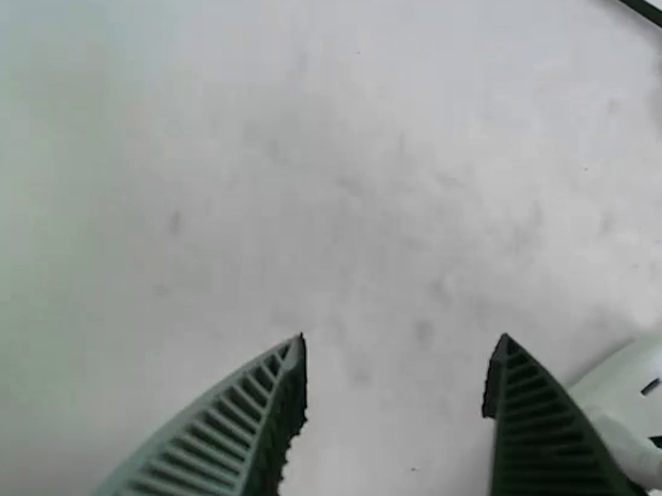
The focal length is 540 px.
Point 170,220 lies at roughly 20.1 centimetres from the camera.
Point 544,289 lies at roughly 18.3 centimetres from the camera.
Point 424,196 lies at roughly 19.3 centimetres from the camera.
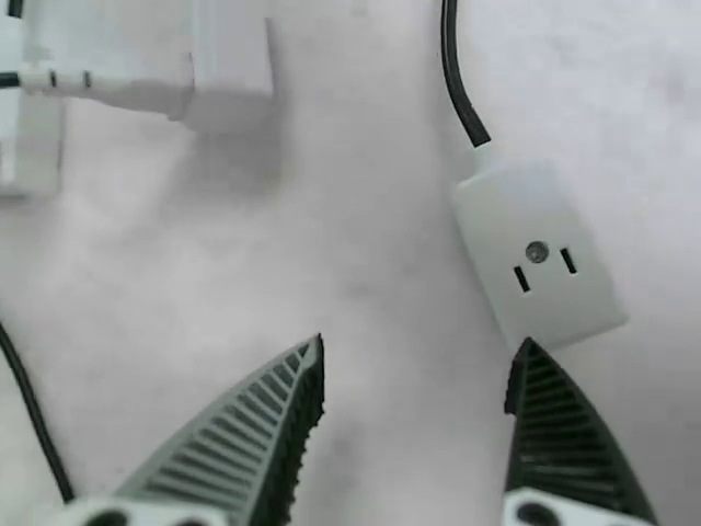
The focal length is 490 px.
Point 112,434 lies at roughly 17.5 centimetres from the camera.
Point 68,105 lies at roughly 17.9 centimetres from the camera.
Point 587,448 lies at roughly 8.9 centimetres from the camera.
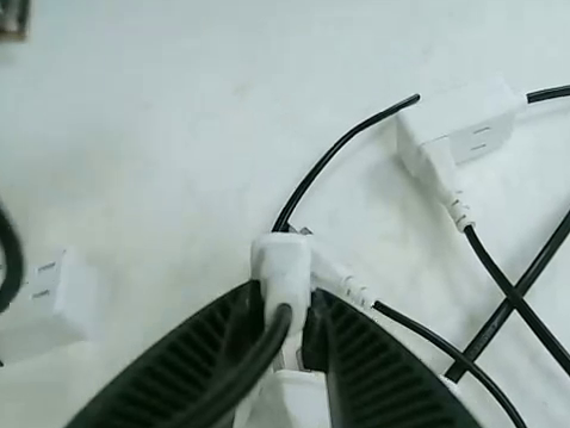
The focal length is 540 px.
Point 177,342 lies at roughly 10.7 centimetres from the camera.
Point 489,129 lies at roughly 22.7 centimetres from the camera.
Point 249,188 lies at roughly 26.7 centimetres from the camera.
